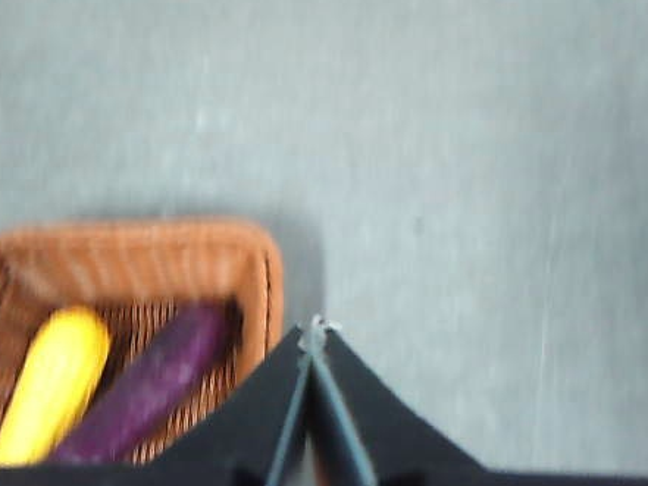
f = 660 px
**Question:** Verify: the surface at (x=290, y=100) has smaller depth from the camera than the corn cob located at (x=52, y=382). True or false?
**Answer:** False

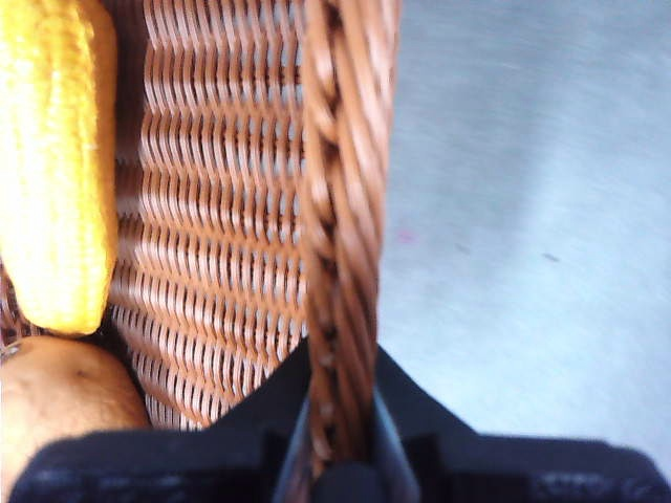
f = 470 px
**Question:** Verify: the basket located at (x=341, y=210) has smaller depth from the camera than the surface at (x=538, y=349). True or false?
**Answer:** True

